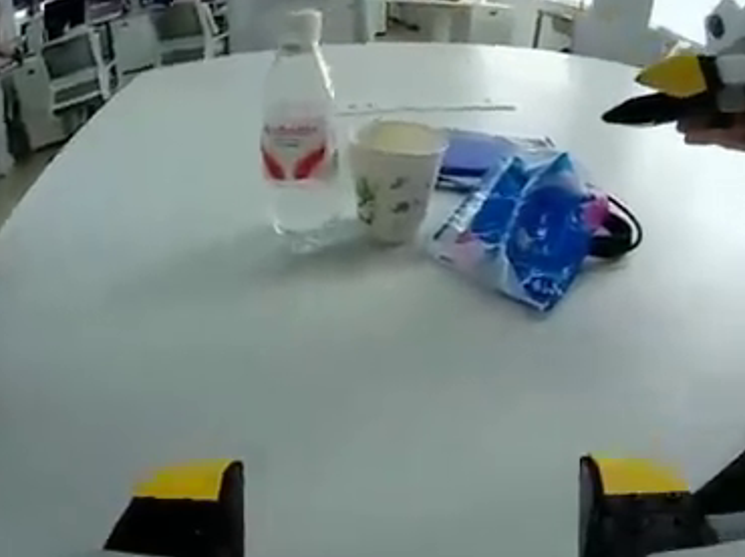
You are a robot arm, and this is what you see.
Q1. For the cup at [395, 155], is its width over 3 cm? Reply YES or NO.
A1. YES

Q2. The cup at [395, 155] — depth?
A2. Seen from the camera, the cup at [395, 155] lies at a depth of 27.8 cm.

